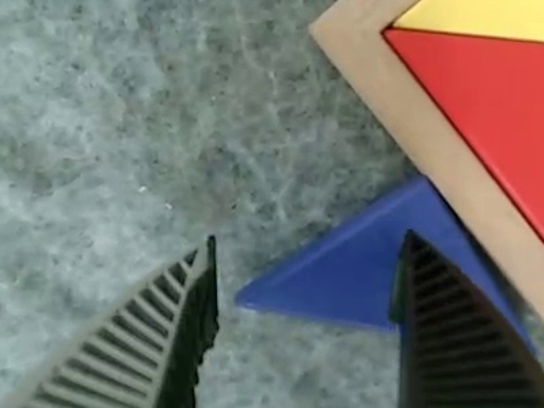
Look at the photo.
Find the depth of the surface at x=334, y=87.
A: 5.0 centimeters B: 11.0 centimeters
B

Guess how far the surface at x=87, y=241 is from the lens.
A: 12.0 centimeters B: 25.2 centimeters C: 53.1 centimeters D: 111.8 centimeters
A

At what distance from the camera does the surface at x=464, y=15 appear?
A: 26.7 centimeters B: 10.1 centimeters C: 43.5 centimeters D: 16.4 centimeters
B

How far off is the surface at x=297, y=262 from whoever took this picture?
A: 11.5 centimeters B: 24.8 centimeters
A

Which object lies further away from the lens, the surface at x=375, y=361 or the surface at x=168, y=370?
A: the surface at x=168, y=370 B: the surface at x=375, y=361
B

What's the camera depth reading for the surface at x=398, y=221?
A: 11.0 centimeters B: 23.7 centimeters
A

